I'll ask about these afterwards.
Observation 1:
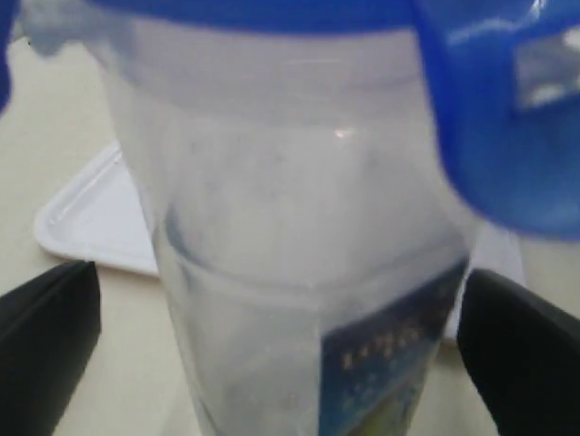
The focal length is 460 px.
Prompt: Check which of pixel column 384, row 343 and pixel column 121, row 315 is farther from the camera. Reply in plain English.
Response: Measured from the camera, the farther of pixel column 384, row 343 and pixel column 121, row 315 is pixel column 121, row 315.

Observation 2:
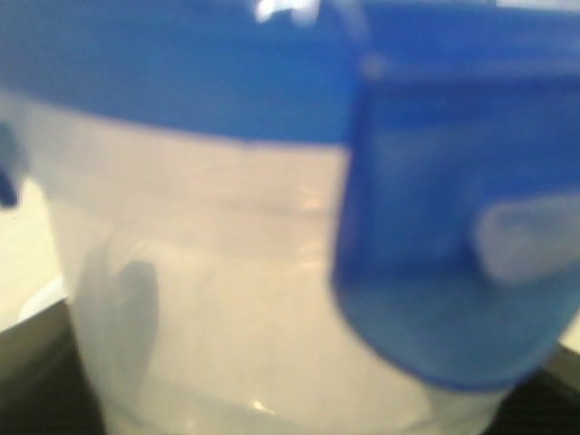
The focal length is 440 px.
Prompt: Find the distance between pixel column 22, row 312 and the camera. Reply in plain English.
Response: From the lens, pixel column 22, row 312 is about 274 mm away.

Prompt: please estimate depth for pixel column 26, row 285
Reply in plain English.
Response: The distance between the lens and pixel column 26, row 285 is 297 mm.

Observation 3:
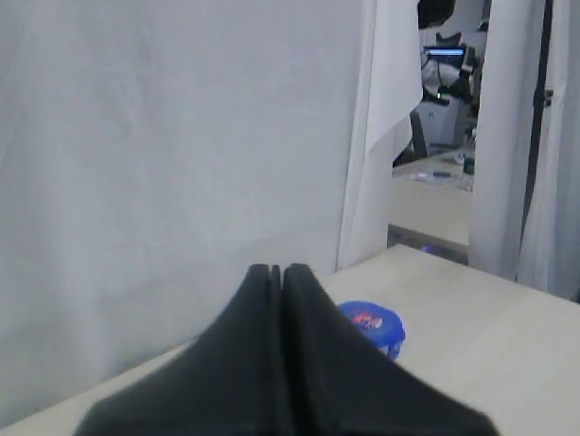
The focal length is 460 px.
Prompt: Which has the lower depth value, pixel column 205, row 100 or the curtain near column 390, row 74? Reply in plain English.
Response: Checking pixel column 205, row 100 against the curtain near column 390, row 74, the one with less depth is pixel column 205, row 100.

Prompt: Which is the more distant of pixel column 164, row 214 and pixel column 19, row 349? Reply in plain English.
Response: Of the two, pixel column 164, row 214 and pixel column 19, row 349, the farther is pixel column 164, row 214.

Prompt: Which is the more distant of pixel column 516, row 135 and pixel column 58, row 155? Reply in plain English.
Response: Between pixel column 516, row 135 and pixel column 58, row 155, the greater distance from the camera belongs to pixel column 516, row 135.

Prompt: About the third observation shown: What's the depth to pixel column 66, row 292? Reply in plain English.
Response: The image puts pixel column 66, row 292 at a depth of 660 mm.

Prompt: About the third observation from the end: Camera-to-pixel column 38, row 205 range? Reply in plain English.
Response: From where the picture was taken, pixel column 38, row 205 is about 299 mm away.

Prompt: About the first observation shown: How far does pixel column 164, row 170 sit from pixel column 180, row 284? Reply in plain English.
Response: Going straight from pixel column 180, row 284 to pixel column 164, row 170 covers 109 mm.

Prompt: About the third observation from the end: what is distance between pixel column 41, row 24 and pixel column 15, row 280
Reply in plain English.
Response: Pixel column 15, row 280 lies at a distance from pixel column 41, row 24 of about 432 mm.

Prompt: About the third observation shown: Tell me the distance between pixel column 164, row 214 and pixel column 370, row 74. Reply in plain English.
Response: The Euclidean distance from pixel column 164, row 214 to pixel column 370, row 74 measures 506 mm.

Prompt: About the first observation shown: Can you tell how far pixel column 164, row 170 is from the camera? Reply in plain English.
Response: Pixel column 164, row 170 is at a depth of 326 mm.

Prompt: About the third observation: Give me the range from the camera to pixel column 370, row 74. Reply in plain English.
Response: Measured from the camera, pixel column 370, row 74 is 941 mm away.

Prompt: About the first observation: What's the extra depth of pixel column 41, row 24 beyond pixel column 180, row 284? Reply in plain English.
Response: Along the optical axis, pixel column 41, row 24 is offset behind pixel column 180, row 284 by 307 mm.

